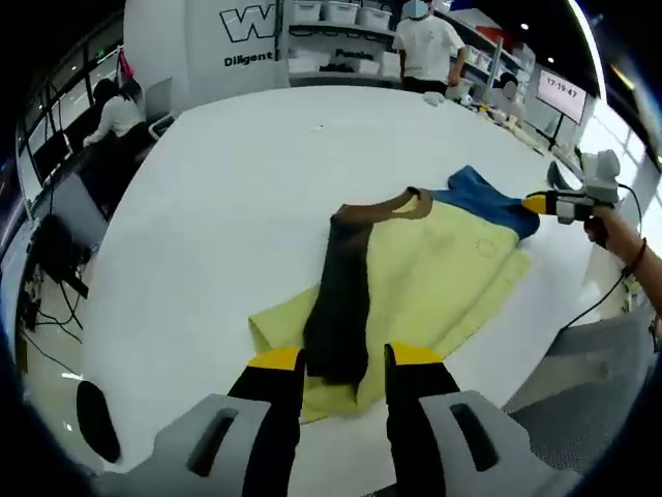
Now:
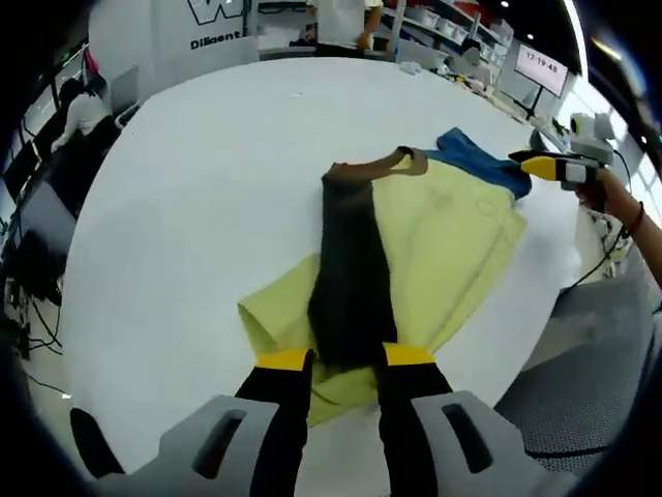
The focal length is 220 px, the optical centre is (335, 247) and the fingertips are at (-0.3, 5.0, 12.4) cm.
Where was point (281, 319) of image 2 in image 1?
[282, 335]
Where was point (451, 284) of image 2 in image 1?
[437, 319]
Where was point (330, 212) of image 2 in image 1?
[333, 250]
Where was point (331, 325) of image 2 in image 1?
[322, 345]
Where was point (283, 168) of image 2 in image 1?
[300, 202]
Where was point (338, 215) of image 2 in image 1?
[338, 253]
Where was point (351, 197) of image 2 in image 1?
[351, 237]
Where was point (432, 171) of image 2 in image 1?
[435, 213]
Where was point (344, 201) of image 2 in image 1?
[346, 241]
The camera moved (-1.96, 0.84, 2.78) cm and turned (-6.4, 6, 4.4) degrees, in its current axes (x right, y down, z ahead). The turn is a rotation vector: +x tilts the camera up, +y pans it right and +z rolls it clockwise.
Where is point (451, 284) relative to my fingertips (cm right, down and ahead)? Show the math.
Match in image 1: (437, 319)
Lens distortion: large, but it has little effect on this depth
Without the rotation = (437, 319) rotated by (6.4, -6, -4.4) degrees = (412, 284)
Shift in x = 412 − 451 = -39 px
Pixels from centre = 412 − 335 = 77 px
Depth = (focal length × move right − pixels from centre × move ahead) / shift = (220 × (-1.96) − 77 × 2.78) / (-39) = (-431.2 − 214.06) / (-39) = -645.26 / (-39) = 16.5 cm
Right of the camera ≈ 9.8 cm
Down from the camera ≈ 3.1 cm
From the fingertips = (right, down, depth) − fingertips = (9.8, 3.1, 16.5) − (-0.3, 5.0, 12.4) = (10.1, -1.9, 4.1) cm
Between the fingers? no
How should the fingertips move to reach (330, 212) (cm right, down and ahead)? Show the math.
Match in image 1: (333, 250)
Lens distortion: small
Without the rotation = (333, 250) rotated by (6.4, -6, -4.4) degrees = (309, 226)
Shift in x = 309 − 330 = -21 px
Pixels from centre = 309 − 335 = -26 px
Depth = (focal length × move right − pixels from centre × move ahead) / shift = (220 × (-1.96) − (-26) × 2.78) / (-21) = (-431.2 − (-72.28)) / (-21) = -358.92 / (-21) = 17.1 cm
Right of the camera = (x − centre x) × depth / focal length = (330 − 335) × 17.1 / 220 = -0.4 cm
Down from the camera = (y − centre y) × depth / focal length = (212 − 247) × 17.1 / 220 = -2.7 cm
From the fingertips = (right, down, depth) − fingertips = (-0.4, -2.7, 17.1) − (-0.3, 5.0, 12.4) = (-0.1, -7.7, 4.7) cm
Between the fingers? no
